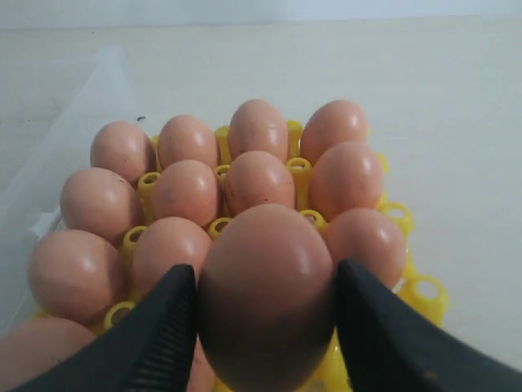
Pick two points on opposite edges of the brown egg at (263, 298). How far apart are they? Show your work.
Real span: about 3.6 cm
Edge pixels: (199, 298), (330, 298)
Span in the image = 330 - 199 = 131 px
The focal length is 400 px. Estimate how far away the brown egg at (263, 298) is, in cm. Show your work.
Depth = focal length * real span / span in the image = 400 * 3.6 / 131 = 11.0 cm
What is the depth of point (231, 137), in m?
0.268
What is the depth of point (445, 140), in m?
0.340
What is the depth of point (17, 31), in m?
0.575
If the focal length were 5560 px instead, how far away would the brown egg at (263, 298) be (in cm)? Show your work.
Depth = focal length * real span / span in the image = 5560 * 3.6 / 131 = 152.8 cm
